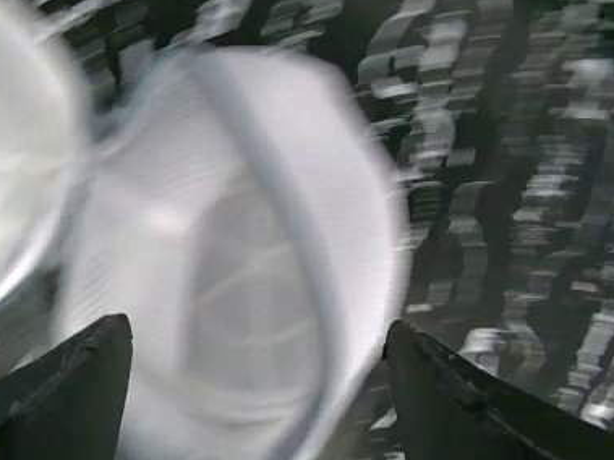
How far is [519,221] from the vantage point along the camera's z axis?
0.419m

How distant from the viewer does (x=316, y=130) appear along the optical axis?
286 millimetres

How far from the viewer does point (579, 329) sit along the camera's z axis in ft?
1.496

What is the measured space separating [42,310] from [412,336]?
0.228 meters

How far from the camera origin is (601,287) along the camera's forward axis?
0.460 metres

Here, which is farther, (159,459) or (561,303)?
(561,303)

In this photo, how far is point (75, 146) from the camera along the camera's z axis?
294 millimetres

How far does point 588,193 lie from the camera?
441 mm

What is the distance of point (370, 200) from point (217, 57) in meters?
0.104

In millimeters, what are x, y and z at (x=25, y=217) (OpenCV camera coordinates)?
(-134, -6, 291)

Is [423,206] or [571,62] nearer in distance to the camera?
[423,206]

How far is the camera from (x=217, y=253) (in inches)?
11.54

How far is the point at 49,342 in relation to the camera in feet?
1.000

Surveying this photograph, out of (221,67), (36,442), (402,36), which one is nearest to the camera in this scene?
(36,442)

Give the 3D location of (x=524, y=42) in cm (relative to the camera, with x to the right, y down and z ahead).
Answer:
(13.4, -11.6, 40.1)

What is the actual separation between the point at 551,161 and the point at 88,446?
0.380 m

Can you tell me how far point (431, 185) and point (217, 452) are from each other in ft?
0.664

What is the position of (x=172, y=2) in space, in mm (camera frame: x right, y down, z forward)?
(-66, -112, 308)

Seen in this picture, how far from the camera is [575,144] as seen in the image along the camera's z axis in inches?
16.94

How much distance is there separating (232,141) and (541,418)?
0.679 ft

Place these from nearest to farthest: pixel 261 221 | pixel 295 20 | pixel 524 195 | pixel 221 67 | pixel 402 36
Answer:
pixel 221 67 → pixel 261 221 → pixel 295 20 → pixel 402 36 → pixel 524 195

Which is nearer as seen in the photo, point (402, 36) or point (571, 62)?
point (402, 36)

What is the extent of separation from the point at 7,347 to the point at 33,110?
114 millimetres
